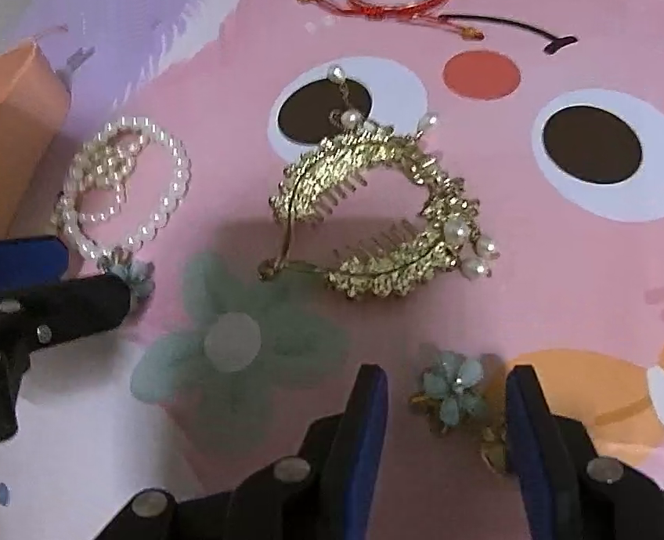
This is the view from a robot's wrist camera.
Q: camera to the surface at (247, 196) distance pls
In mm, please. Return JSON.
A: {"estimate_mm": 186}
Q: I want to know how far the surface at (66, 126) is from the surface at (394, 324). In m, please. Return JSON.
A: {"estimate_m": 0.231}
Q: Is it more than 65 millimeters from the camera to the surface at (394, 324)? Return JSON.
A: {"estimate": true}
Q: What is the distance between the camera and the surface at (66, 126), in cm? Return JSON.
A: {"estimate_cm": 24.8}
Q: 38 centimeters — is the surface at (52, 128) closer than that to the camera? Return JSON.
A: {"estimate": true}
